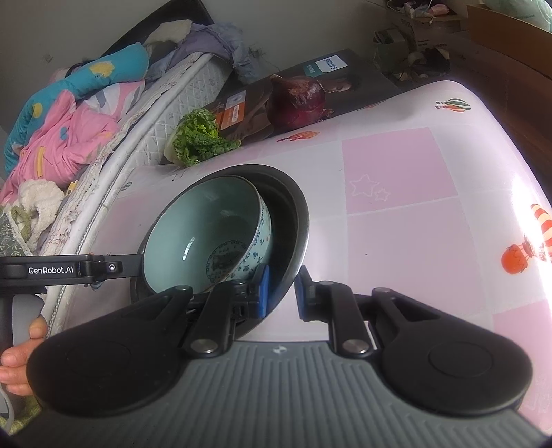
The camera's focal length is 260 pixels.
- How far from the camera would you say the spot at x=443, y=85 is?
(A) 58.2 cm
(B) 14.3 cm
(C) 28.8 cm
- (C) 28.8 cm
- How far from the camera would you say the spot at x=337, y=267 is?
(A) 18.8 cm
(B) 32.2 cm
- (A) 18.8 cm
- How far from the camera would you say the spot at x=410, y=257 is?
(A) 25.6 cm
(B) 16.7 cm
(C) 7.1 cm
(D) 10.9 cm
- (B) 16.7 cm
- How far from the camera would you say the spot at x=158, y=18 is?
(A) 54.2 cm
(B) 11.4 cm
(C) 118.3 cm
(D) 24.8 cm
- (C) 118.3 cm
